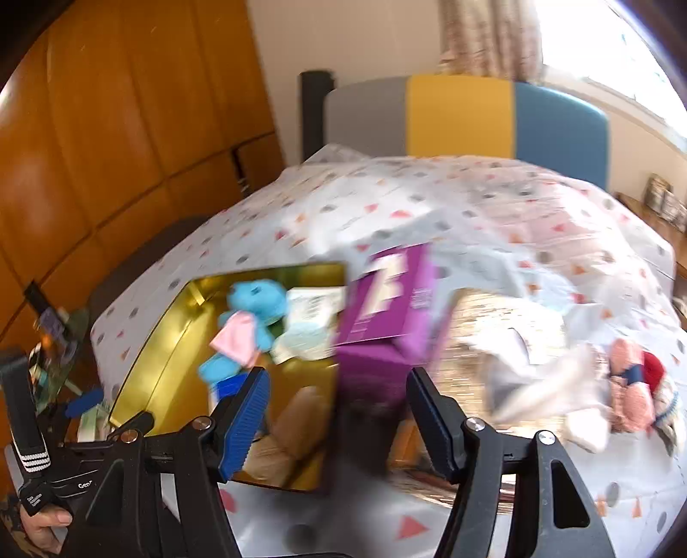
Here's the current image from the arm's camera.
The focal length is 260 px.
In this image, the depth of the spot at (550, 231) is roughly 38.7 cm.
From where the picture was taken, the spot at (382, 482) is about 19.4 cm away.
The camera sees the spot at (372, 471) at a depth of 20.4 cm.
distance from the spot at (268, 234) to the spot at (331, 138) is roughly 68.7 cm
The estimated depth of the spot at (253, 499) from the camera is 19.0 cm.
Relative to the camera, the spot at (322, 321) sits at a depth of 28.9 cm.
